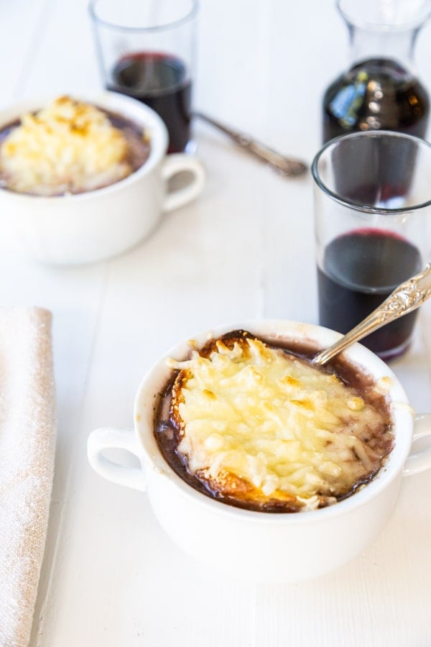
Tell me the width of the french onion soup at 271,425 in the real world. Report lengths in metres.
~0.105 m.
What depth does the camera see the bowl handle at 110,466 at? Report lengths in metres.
~0.569 m.
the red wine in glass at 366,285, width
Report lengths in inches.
~2.5 in.
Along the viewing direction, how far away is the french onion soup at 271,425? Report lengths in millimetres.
~550 mm.
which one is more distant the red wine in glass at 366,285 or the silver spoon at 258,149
The silver spoon.
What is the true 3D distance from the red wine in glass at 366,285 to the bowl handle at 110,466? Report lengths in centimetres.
~16.9 cm.
